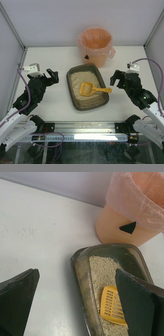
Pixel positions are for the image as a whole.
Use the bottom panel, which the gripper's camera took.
In a straight line, how far is the litter at [103, 268] from the fingertips (m)? Leave out the unit.
Answer:
0.347
